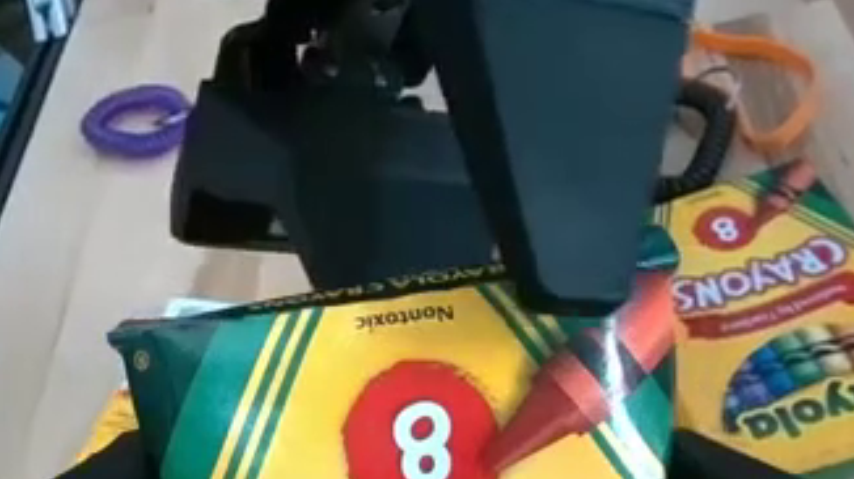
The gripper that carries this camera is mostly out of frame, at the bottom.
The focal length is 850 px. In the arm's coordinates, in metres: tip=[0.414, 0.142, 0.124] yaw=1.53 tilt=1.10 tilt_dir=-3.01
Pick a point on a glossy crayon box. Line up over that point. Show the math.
Glossy crayon box: pixel (831, 380)
Going straight down, the gripper lands at: (427, 456)
Gap right in the picture ~ 0.084 m
Gap up in the picture ~ 0.074 m
Picture right, in the arm's axes = (cos(yaw), sin(yaw)) = (cos(1.53), sin(1.53)) = (0.041, 0.999)
Picture up, in the arm's axes = (-sin(yaw), cos(yaw)) = (-0.999, 0.041)
Move = gap right * picture right + gap up * picture up = 0.084 * (0.041, 0.999) + 0.074 * (-0.999, 0.041) = (-0.070, 0.087) m
Target = tip + move = (0.414, 0.142) + (-0.070, 0.087) = (0.344, 0.229) m
Distance to move = sqrt((-0.070)**2 + 0.087**2) = 0.112 m
Lined up before moving (within 0.02 m)? 0.112 >= 0.02, so no
